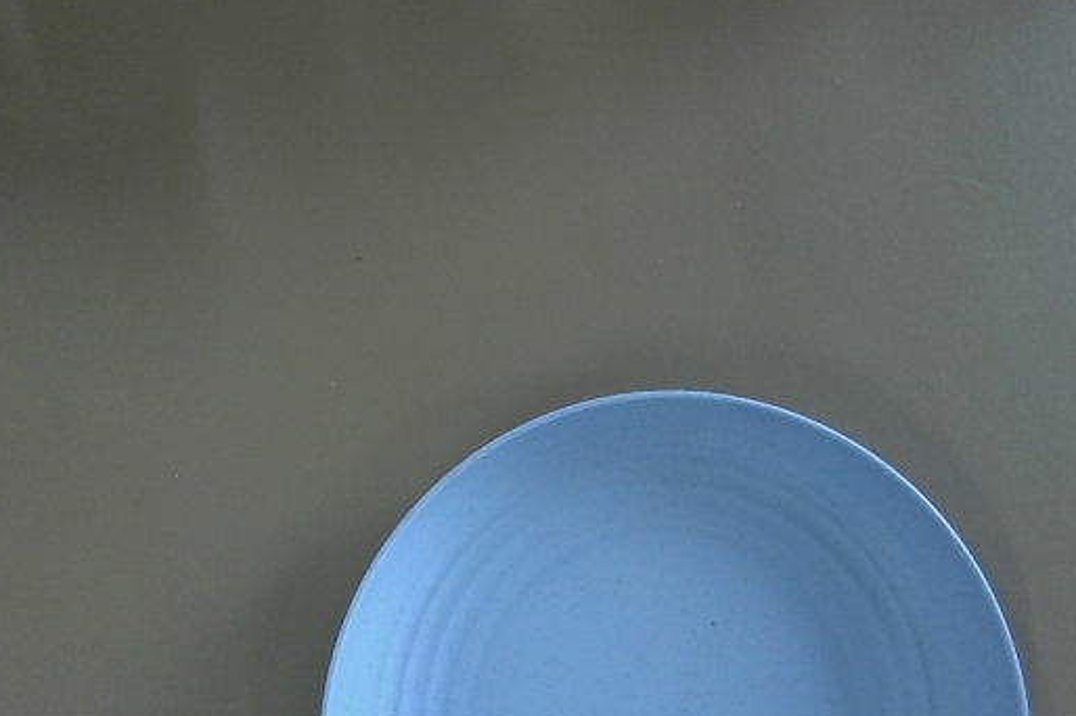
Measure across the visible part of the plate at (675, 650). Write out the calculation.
Real size: about 21.7 cm
Edges: (338, 643), (1012, 643)
Size in the image = 1012 - 338 = 674 px
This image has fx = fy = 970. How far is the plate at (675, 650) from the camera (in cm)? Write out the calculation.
Distance from the camera = focal length * real size / size in the image = 970 * 21.7 / 674 = 31.2 cm
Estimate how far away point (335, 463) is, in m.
0.343
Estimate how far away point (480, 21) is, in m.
0.360
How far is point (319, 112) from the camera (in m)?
0.355
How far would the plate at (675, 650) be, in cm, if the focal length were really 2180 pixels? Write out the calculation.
Distance from the camera = focal length * real size / size in the image = 2180 * 21.7 / 674 = 70.2 cm
